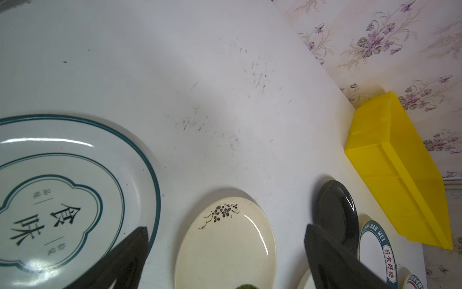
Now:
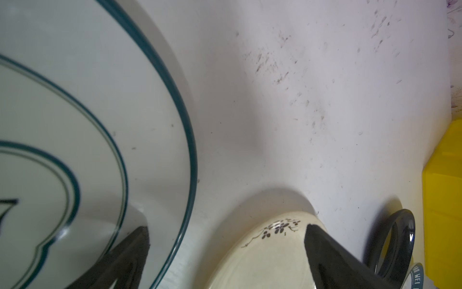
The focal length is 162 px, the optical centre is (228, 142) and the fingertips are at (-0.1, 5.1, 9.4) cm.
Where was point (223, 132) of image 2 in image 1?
[172, 165]
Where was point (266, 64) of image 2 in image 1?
[189, 124]
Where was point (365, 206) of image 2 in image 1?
[298, 186]
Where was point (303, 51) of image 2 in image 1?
[210, 110]
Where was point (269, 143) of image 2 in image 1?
[203, 164]
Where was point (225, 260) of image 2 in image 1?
[188, 238]
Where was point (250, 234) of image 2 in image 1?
[199, 217]
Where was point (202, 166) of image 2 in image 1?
[162, 186]
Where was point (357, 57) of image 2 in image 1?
[249, 100]
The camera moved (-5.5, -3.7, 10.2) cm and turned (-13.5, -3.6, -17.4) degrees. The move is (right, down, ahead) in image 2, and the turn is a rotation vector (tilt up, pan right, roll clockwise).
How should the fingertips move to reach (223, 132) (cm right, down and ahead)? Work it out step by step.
Match in image 1: (172, 165)
Lens distortion: small
With the camera's turn undone = (172, 165) rotated by (13.5, 3.6, 17.4) degrees = (184, 111)
Parallax in x = 184 - 223 = -39 px
Pixels from centre = 184 - 228 = -44 px
Depth = (focal length · move right - pixels from centre · move ahead) / parallax = (162 · (-5.5) - (-44) · 10.2) / (-39) = (-891 - (-448.8)) / (-39) = -442.2 / (-39) = 11.3 cm
Right of the camera = (x - centre x) · depth / focal length = (223 - 228) · 11.3 / 162 = -0.3 cm
Down from the camera = (y - centre y) · depth / focal length = (132 - 142) · 11.3 / 162 = -0.7 cm
Offset = (right, down, depth) - fingertips = (-0.3, -0.7, 11.3) - (-0.1, 5.1, 9.4) = (-0.2, -5.8, 1.9) cm
Would the fingertips close on that exact spot? no
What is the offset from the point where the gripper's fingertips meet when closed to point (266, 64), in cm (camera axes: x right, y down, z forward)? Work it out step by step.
Match in image 1: (189, 124)
Lens distortion: small
With the camera's turn undone = (189, 124) rotated by (13.5, 3.6, 17.4) degrees = (211, 74)
Parallax in x = 211 - 266 = -55 px
Pixels from centre = 211 - 228 = -17 px
Depth = (focal length · move right - pixels from centre · move ahead) / parallax = (162 · (-5.5) - (-17) · 10.2) / (-55) = (-891 - (-173.4)) / (-55) = -717.6 / (-55) = 13.0 cm
Right of the camera ≈ 3.1 cm
Down from the camera ≈ -5.9 cm
Offset = (right, down, depth) - fingertips = (3.1, -5.9, 13.0) - (-0.1, 5.1, 9.4) = (3.2, -11.0, 3.6) cm
Would the fingertips close on that exact spot? no
